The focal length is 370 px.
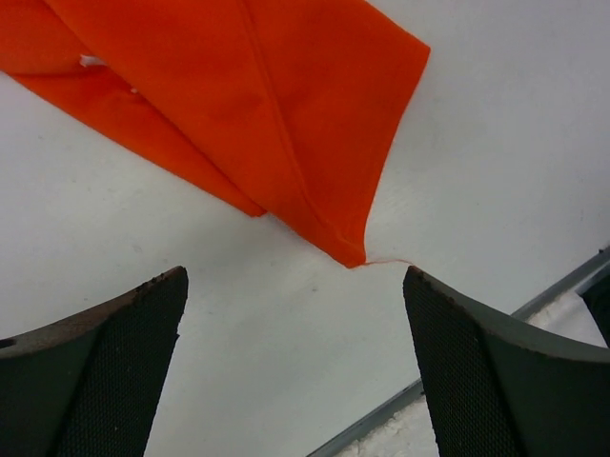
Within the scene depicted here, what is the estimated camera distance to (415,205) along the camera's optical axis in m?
0.269

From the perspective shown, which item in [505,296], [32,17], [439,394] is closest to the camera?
[439,394]

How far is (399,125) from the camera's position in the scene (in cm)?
25.7

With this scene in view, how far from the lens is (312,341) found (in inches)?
10.88

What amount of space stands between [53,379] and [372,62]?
23.6 centimetres

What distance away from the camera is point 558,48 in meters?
0.265

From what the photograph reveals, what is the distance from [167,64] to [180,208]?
0.286 feet

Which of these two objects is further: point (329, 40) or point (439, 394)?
point (329, 40)

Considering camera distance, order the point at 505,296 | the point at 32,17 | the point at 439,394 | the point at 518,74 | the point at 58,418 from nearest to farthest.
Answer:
1. the point at 58,418
2. the point at 439,394
3. the point at 32,17
4. the point at 518,74
5. the point at 505,296

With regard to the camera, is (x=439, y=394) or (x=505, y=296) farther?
(x=505, y=296)

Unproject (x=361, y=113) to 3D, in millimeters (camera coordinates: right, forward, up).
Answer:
(34, 246, 78)

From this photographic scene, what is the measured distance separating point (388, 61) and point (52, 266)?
25.6 cm

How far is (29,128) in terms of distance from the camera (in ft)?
0.727

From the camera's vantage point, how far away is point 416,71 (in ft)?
0.800

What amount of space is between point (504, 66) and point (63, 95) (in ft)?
0.949

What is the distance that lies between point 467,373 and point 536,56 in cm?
26.4

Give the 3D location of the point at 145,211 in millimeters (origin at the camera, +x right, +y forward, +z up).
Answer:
(-108, 241, 13)

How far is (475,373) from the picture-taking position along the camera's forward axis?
89 millimetres

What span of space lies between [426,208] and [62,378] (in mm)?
243

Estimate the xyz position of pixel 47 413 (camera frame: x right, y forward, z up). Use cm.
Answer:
(-5.1, 7.1, -3.5)

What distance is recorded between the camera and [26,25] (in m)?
0.200

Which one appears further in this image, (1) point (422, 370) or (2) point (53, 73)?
(2) point (53, 73)

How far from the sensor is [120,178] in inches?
9.26
